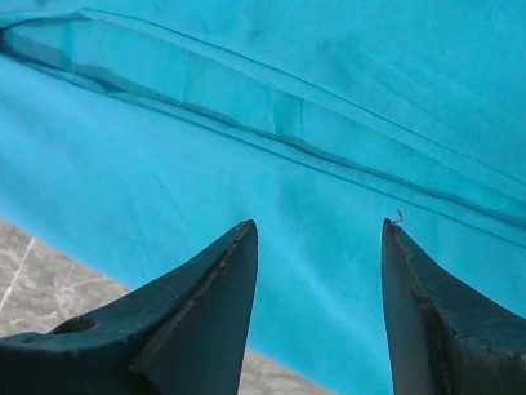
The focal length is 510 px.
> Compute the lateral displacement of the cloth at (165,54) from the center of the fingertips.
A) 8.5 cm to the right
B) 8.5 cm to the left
B
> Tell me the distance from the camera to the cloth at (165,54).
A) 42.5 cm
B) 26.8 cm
B
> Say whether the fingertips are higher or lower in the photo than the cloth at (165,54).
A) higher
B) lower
B
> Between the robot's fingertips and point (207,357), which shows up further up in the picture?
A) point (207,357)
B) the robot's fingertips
B
